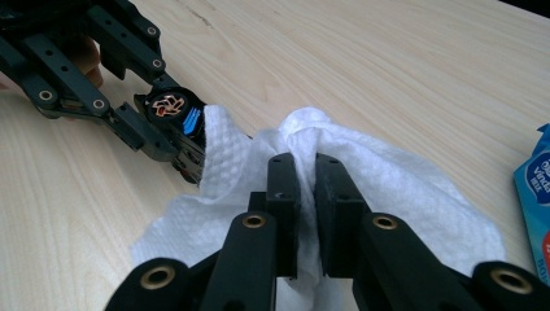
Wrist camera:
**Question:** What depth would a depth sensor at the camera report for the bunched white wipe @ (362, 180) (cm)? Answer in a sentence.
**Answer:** The range from the camera to the bunched white wipe @ (362, 180) is 11.7 cm.

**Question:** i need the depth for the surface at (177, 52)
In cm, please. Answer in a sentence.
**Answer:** Seen from the camera, the surface at (177, 52) lies at a depth of 29.5 cm.

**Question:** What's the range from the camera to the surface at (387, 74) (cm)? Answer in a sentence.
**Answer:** Measured from the camera, the surface at (387, 74) is 27.4 cm away.

